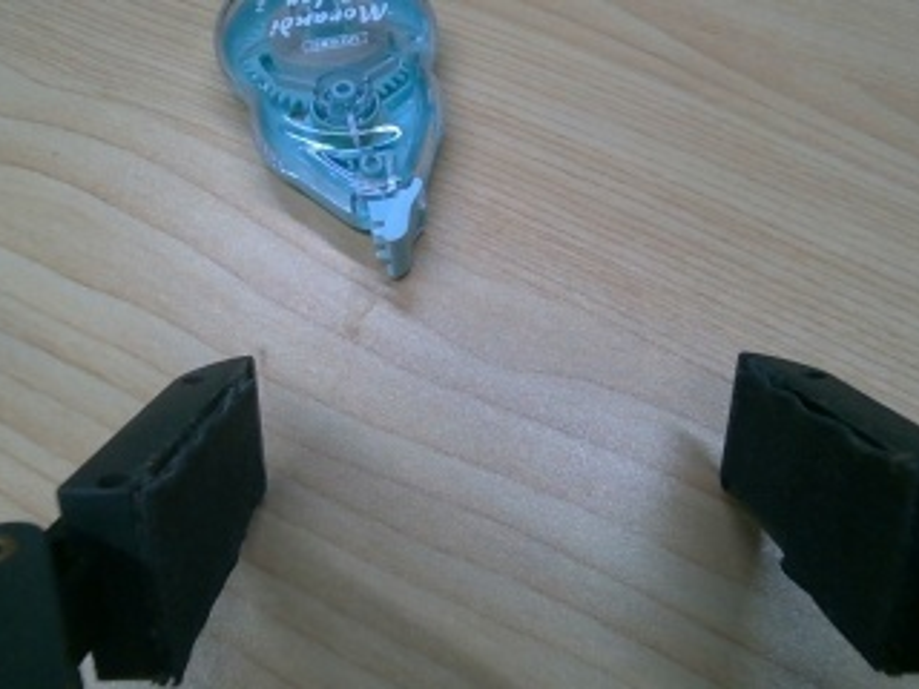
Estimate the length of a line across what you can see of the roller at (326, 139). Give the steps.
Actual span ≈ 3.9 cm
Edge pixels: (257, 139), (440, 139)
Span in the image = 440 - 257 = 183 px
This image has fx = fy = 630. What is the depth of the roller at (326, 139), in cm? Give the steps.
Distance = focal length × actual span / span in the image = 630 × 3.9 / 183 = 13.4 cm
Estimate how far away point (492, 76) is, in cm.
15.4
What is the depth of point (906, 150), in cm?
14.1
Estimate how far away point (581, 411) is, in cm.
11.0
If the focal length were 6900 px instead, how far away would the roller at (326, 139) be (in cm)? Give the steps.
Distance = focal length × actual span / span in the image = 6900 × 3.9 / 183 = 147.0 cm
